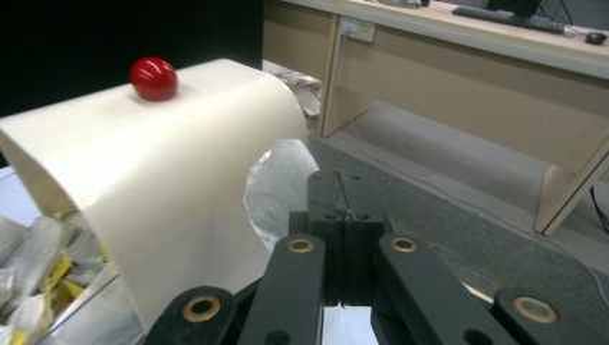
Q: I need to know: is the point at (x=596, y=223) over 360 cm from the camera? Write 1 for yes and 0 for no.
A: 0
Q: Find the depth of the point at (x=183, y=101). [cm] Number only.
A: 18.8
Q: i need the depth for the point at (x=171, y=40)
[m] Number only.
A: 1.050
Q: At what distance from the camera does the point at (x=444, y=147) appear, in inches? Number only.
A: 75.9
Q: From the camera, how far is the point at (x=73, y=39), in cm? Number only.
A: 81.3
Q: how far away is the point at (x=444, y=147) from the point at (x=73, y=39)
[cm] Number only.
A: 185.7
